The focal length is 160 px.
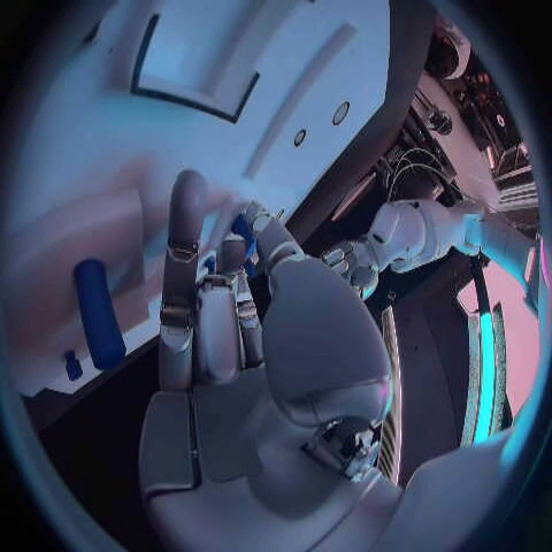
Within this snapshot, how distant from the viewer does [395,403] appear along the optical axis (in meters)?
1.118

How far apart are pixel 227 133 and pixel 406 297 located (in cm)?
317.9

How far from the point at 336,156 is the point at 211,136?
0.186m

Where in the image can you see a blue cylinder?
[99, 312]

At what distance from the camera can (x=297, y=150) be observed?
4.41 inches

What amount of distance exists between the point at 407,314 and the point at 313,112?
9.372 feet

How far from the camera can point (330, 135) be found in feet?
0.410

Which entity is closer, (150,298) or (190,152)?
(190,152)

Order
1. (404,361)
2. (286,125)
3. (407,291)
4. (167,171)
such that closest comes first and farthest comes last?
(167,171), (286,125), (404,361), (407,291)

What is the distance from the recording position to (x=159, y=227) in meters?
0.080

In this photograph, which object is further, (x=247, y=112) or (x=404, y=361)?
(x=404, y=361)

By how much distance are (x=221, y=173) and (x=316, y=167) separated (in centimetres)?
12.9

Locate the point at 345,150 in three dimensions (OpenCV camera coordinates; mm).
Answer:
(109, -148, 184)

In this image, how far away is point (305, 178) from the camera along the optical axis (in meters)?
0.171

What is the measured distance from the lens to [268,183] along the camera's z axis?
129 mm

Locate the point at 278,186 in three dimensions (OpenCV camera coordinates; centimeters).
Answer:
(0.7, -7.1, 14.5)

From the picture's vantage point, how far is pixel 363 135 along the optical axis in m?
0.181

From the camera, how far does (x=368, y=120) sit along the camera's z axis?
148 millimetres
